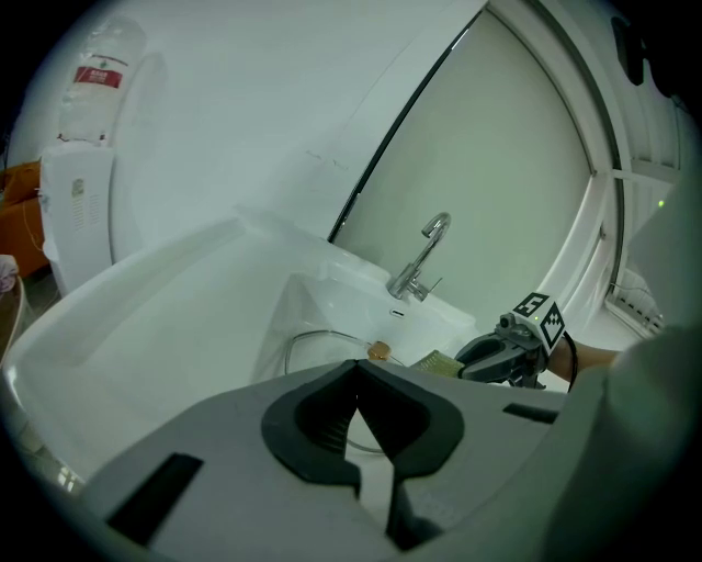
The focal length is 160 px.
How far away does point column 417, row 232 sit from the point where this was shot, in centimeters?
61.6 cm
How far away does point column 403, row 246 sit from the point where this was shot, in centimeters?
63.5 cm
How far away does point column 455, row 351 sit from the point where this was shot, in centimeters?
51.4 cm
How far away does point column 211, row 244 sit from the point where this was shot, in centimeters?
25.1 cm
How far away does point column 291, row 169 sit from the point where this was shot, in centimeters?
36.6 cm
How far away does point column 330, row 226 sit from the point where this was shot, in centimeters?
44.1 cm
